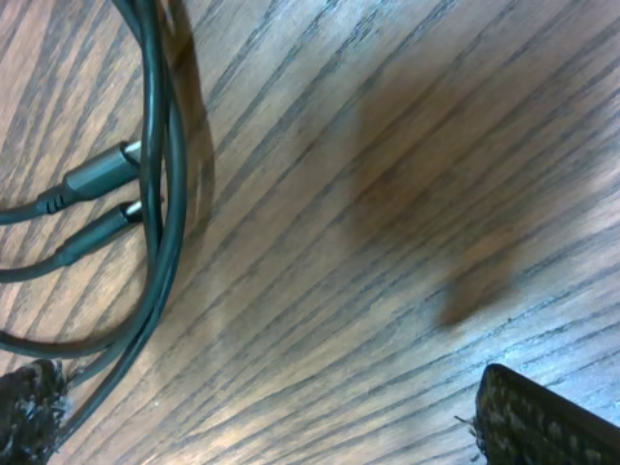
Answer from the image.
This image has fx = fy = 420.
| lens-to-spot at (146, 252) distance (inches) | 5 |
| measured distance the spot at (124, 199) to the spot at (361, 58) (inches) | 3 |
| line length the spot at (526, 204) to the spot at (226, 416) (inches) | 4 |
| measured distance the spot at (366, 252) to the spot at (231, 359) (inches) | 2 |
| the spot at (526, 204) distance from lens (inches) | 4 |
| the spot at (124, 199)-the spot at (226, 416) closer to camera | spot at (124, 199) |
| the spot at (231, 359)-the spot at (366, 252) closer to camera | spot at (366, 252) |
